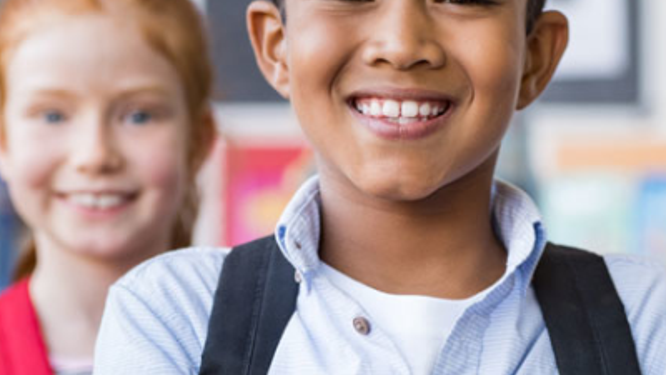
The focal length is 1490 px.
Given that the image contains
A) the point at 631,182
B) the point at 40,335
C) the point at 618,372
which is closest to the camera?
the point at 618,372

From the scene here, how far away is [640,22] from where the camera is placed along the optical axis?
3185 mm

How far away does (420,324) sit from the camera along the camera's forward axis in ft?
3.13

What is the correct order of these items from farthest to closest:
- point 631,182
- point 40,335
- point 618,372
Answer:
point 631,182 > point 40,335 > point 618,372

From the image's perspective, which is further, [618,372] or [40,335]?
[40,335]

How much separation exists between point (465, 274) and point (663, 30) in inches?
91.3

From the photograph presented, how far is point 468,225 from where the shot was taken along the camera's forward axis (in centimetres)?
100

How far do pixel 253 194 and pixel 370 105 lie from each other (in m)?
2.13

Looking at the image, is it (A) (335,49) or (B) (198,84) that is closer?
(A) (335,49)

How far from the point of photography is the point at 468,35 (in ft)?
3.11

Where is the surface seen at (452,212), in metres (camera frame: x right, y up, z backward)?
(0.08, -0.02, -1.00)

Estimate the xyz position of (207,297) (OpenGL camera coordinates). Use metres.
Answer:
(-0.08, -0.07, -0.96)

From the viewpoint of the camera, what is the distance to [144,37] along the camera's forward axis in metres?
1.31

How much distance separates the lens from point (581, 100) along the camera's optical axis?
3.19 m

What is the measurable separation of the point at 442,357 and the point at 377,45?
200mm

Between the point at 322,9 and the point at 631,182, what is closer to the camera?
the point at 322,9

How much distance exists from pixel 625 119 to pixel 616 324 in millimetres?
2314

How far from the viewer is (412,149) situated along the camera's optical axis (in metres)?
0.95

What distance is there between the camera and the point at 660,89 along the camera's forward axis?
3196mm

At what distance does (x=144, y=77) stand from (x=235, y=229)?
70.1 inches

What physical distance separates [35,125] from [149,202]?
0.39 ft

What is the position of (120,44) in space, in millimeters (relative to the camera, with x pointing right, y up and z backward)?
(-183, 124, -1299)

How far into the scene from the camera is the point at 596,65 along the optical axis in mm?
3188
